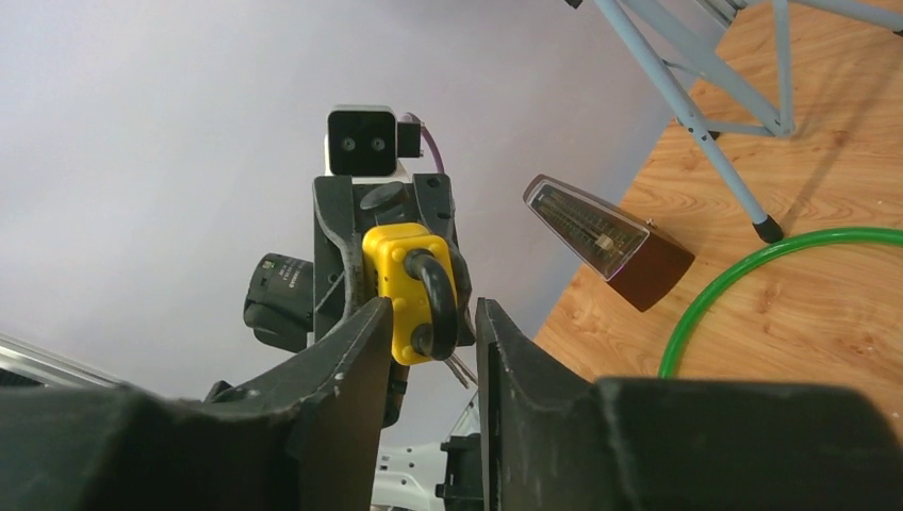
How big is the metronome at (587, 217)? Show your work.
Actual size ≈ 20.9 cm
Edge pixels: (538, 176), (671, 287)
Size in pixels = √((671 - 538)² + (287 - 176)²) = 173 px
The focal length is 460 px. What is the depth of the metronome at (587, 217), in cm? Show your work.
Distance from the camera = focal length × actual size / size in pixels = 460 × 20.9 / 173 = 55.6 cm
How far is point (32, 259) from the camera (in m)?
0.64
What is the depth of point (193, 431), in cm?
4.1
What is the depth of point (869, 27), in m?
0.49
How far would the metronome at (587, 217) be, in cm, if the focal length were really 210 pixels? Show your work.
Distance from the camera = focal length × actual size / size in pixels = 210 × 20.9 / 173 = 25.4 cm
